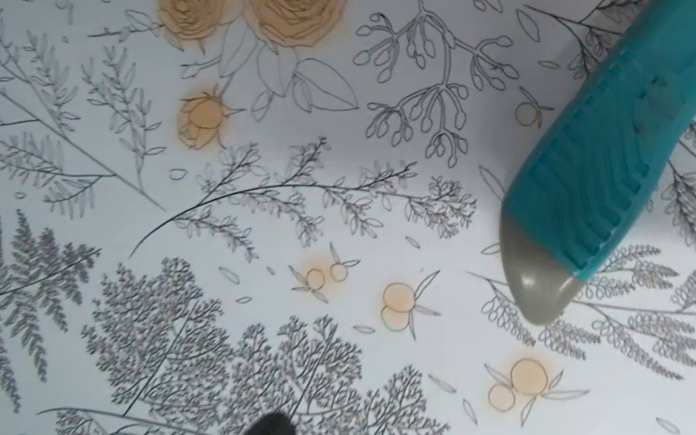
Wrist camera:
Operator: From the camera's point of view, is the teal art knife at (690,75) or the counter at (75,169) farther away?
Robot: the counter
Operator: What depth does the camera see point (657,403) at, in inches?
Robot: approximately 5.8 in
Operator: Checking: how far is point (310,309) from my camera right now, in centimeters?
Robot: approximately 19.9 cm
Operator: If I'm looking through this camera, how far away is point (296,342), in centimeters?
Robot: approximately 20.3 cm
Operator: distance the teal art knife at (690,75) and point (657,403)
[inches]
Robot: approximately 3.6 in
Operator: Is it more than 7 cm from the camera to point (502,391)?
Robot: yes
